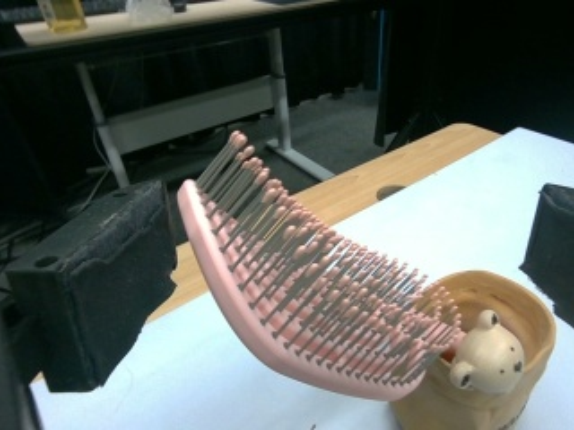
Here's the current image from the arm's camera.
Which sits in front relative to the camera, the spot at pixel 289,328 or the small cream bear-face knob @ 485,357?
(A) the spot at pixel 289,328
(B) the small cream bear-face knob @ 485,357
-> A
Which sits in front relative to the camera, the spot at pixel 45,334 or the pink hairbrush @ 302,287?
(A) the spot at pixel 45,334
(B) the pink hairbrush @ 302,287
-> A
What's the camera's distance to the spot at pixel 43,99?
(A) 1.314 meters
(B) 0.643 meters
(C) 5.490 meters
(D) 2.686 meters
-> A
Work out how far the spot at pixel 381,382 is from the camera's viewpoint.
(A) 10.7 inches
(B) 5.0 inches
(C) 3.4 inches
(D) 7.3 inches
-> B
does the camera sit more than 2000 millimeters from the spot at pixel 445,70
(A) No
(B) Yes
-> A
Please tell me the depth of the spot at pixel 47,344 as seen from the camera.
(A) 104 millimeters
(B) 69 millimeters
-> B
